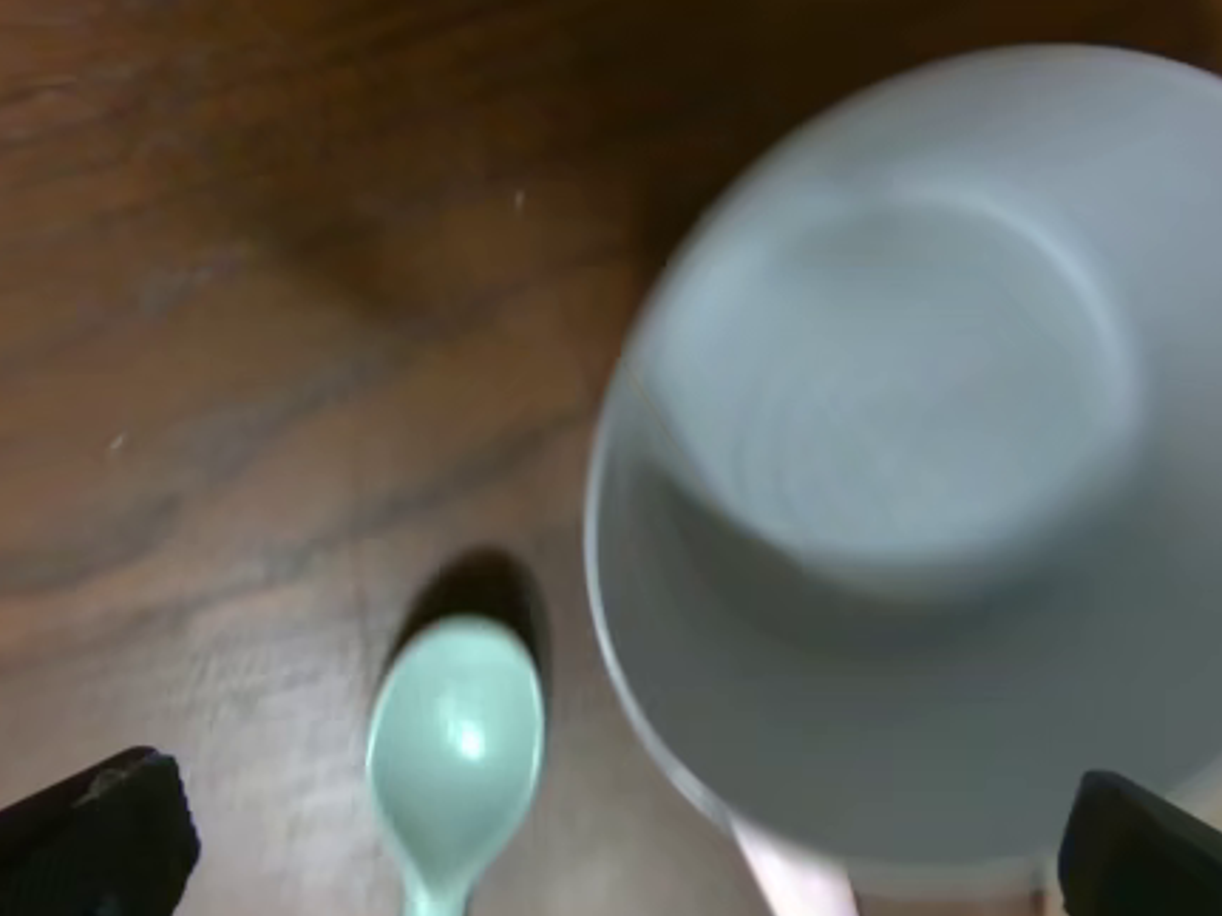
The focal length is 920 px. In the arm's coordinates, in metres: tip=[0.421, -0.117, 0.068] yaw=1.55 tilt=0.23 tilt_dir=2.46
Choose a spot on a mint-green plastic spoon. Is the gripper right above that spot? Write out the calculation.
Mint-green plastic spoon: pixel (460, 707)
Spot straight below the gripper: (553, 590)
Error right in the picture ≈ -0.018 m
Error up in the picture ≈ -0.019 m
Picture right, in the arm's axes = (cos(yaw), sin(yaw)) = (cos(1.55), sin(1.55)) = (0.021, 1.000)
Picture up, in the arm's axes = (-sin(yaw), cos(yaw)) = (-1.000, 0.021)
Move = error right × picture right + error up × picture up = -0.018 × (0.021, 1.000) + (-0.019) × (-1.000, 0.021) = (0.019, -0.018) m
New position = tip + move = (0.421, -0.117) + (0.019, -0.018) = (0.440, -0.135) m
Distance to move = √(0.019² + (-0.018)²) = 0.026 m
Lined up (within 0.02 m)? 0.026 ≥ 0.02, so no
